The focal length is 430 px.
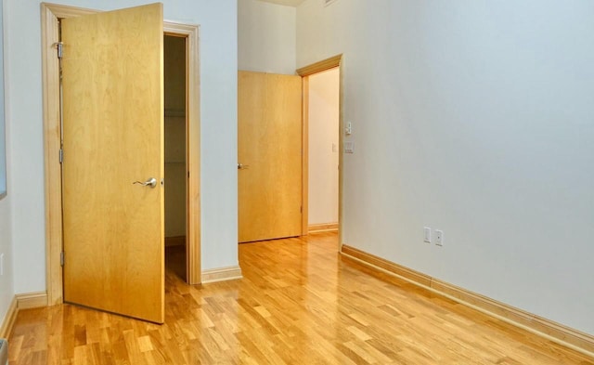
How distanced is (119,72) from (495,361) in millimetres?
2817

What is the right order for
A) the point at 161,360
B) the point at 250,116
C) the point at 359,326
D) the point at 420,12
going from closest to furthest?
1. the point at 161,360
2. the point at 359,326
3. the point at 420,12
4. the point at 250,116

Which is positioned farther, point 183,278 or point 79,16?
point 183,278

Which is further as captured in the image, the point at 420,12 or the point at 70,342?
the point at 420,12

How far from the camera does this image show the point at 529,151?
8.73 ft

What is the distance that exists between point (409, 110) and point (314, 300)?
1737 mm

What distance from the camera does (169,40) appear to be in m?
4.90

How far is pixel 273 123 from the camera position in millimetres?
5188

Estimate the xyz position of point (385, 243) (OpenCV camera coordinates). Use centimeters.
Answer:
(80, 56, 391)

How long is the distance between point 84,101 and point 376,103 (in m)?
2.43

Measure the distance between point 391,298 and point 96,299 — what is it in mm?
2084

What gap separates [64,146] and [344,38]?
111 inches

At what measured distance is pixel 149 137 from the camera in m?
2.76

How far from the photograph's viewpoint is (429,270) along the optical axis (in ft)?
11.3

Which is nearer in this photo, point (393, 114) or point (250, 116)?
point (393, 114)

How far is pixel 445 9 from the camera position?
3256mm

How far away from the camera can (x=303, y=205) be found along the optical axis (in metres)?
5.43

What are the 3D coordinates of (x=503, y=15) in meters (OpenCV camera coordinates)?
(1.34, -1.09, 2.81)

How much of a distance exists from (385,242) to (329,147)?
2099 millimetres

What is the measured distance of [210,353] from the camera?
2330mm

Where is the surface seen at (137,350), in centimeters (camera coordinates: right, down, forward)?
(-87, 92, 236)

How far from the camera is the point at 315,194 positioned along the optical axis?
5633 mm

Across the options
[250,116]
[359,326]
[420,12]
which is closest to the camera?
[359,326]
